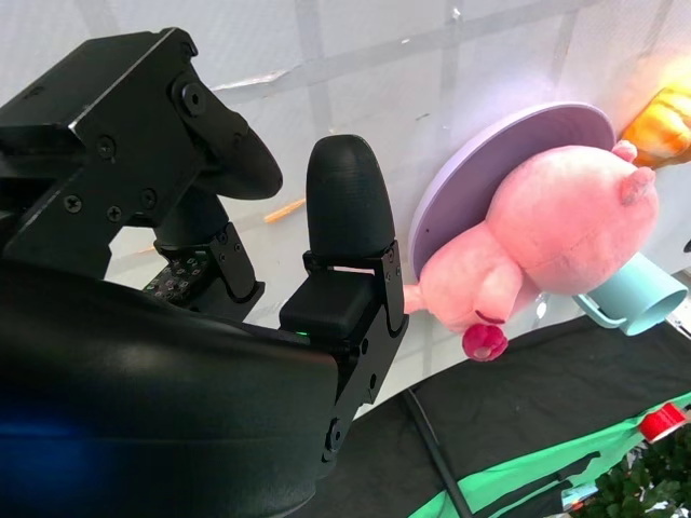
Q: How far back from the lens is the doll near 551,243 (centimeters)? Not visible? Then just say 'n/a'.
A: 28.4 cm
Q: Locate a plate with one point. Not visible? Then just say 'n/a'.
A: 475,178
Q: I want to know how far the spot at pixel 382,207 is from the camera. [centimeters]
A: 13.1 cm
